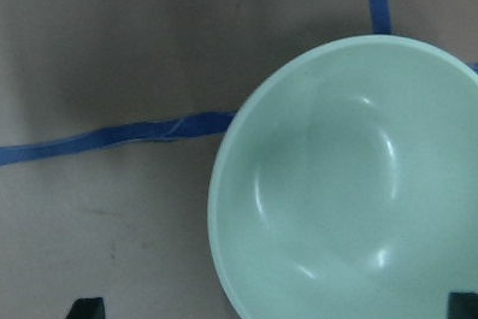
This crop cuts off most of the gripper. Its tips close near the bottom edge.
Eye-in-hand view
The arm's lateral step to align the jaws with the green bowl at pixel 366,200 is 1.9in to the right.
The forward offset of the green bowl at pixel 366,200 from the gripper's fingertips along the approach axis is 3.7in.
